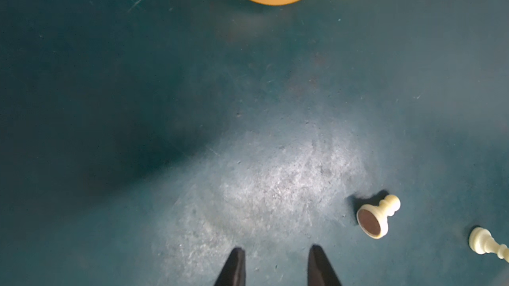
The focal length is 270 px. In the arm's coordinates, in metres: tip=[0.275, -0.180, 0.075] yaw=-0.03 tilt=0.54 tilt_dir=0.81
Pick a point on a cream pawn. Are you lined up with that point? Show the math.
Cream pawn: at (377, 221)
Going straight down, the gripper lands at: (236, 202)
Error right in the picture ≈ 0.092 m
Error up in the picture ≈ -0.020 m
Picture right, in the arm's axes = (cos(yaw), sin(yaw)) = (cos(-0.03), sin(-0.03)) = (1.000, -0.030)
Picture up, in the arm's axes = (-sin(yaw), cos(yaw)) = (0.030, 1.000)
Move = error right × picture right + error up × picture up = 0.092 × (1.000, -0.030) + (-0.020) × (0.030, 1.000) = (0.091, -0.023) m
Target = tip + move = (0.275, -0.180) + (0.091, -0.023) = (0.366, -0.203) m
Distance to move = √(0.091² + (-0.023)²) = 0.094 m
Lined up (within 0.02 m)? 0.094 ≥ 0.02, so no
